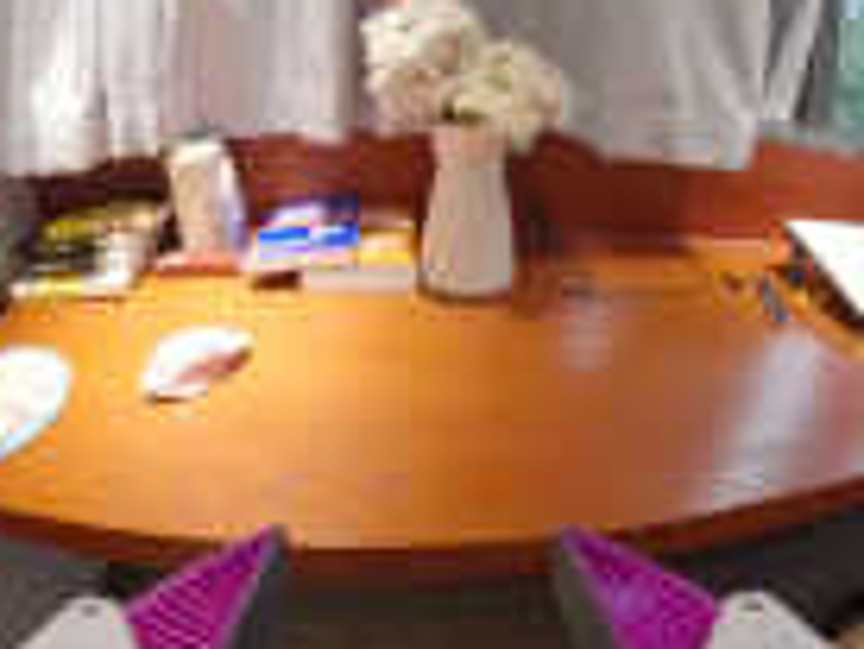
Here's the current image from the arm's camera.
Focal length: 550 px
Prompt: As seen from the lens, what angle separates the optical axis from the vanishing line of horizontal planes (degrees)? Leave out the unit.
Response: 31

